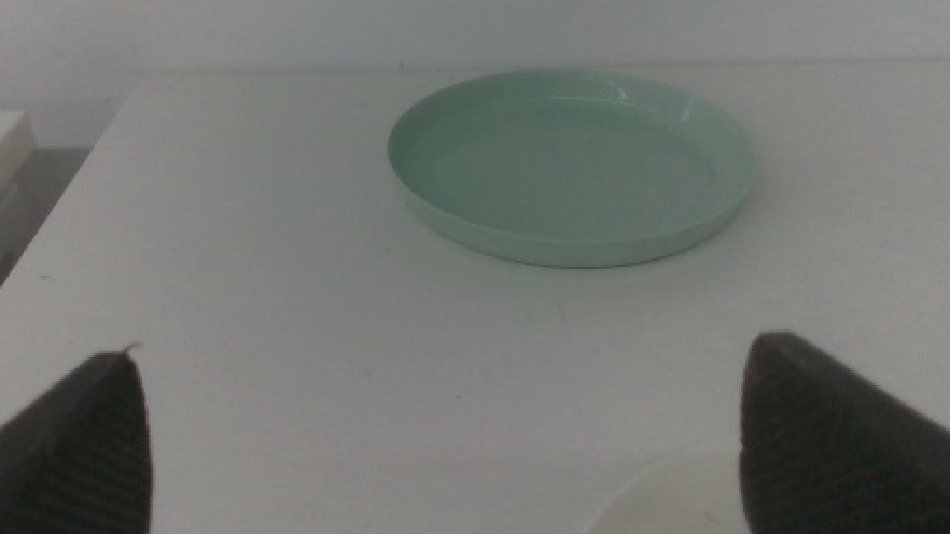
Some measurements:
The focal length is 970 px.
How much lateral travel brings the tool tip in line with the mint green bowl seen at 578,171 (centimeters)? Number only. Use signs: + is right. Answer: +8.3
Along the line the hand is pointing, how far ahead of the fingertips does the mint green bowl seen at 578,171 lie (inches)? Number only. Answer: 14.7
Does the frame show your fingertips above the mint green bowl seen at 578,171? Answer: no
